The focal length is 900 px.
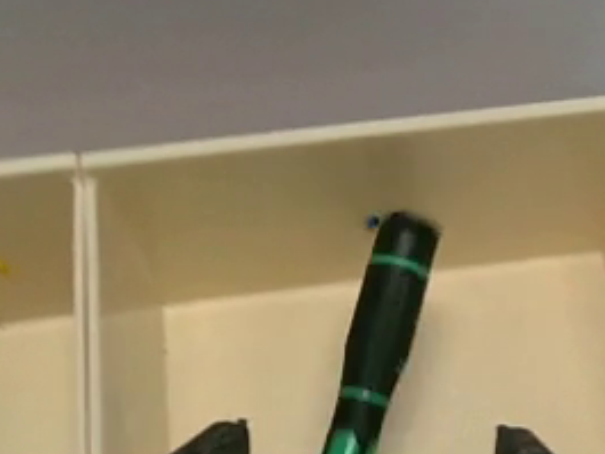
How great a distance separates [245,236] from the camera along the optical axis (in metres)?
0.255

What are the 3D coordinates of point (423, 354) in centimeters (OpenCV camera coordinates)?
(3.7, 3.9, 26.9)

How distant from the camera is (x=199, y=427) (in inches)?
10.33

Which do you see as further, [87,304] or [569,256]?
[569,256]

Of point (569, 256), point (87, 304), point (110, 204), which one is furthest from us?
point (569, 256)

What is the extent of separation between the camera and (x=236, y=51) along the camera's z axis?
0.885ft

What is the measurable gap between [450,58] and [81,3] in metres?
0.107

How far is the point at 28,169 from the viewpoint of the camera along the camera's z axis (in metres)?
0.224

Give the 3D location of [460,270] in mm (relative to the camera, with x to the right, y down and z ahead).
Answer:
(50, 14, 282)

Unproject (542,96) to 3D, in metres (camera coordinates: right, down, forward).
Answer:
(0.080, -0.043, 0.300)

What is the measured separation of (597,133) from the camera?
0.748ft

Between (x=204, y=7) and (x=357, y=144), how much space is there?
0.062m

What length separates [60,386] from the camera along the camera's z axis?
10.74 inches

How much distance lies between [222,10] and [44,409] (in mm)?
126

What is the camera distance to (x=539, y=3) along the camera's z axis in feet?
0.864

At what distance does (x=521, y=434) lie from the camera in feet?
0.436

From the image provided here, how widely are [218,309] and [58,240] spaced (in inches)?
2.18

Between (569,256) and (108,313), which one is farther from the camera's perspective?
(569,256)

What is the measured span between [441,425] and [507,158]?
8.0 centimetres

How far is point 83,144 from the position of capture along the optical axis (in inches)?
11.73

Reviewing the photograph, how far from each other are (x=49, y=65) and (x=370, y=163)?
9.9cm

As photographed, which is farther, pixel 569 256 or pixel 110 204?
pixel 569 256

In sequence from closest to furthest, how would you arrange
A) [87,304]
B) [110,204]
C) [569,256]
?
[87,304] → [110,204] → [569,256]
